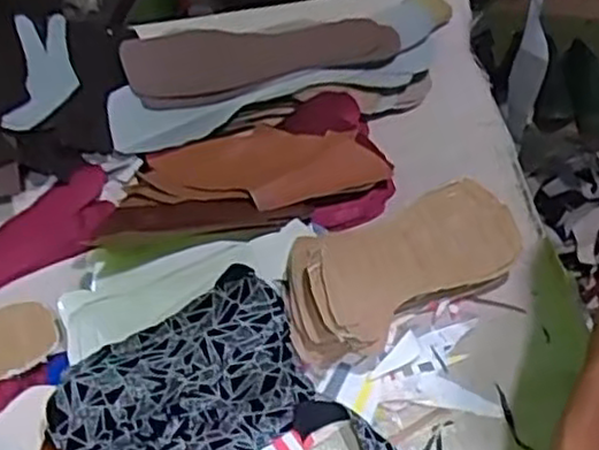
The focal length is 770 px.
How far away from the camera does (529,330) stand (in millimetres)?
570

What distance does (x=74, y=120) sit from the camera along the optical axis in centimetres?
68.3

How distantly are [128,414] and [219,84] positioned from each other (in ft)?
1.058

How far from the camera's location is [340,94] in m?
0.719

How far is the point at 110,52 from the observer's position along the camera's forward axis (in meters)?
0.772

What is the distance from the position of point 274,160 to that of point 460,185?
0.159 metres

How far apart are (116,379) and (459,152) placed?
1.171ft

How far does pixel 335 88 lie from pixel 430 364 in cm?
28.6

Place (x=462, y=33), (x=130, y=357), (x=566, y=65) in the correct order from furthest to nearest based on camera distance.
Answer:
(x=566, y=65), (x=462, y=33), (x=130, y=357)

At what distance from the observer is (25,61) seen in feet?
2.383

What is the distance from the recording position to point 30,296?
2.123ft

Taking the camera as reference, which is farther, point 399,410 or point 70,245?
point 70,245

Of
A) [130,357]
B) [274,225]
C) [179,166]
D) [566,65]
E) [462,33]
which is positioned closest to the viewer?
[130,357]

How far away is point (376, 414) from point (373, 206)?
0.648 ft

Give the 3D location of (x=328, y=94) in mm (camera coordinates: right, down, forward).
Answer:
(27, -120, 718)

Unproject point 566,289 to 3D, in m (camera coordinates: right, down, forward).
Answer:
(0.211, 0.051, 0.591)

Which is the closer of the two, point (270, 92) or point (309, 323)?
point (309, 323)

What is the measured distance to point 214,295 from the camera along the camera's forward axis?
1.775ft

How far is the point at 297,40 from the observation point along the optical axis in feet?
2.458

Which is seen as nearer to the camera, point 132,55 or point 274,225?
point 274,225

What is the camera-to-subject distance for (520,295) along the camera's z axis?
594 millimetres

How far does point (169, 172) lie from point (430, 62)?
0.273 meters

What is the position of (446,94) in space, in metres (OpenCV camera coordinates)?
(0.141, -0.125, 0.735)
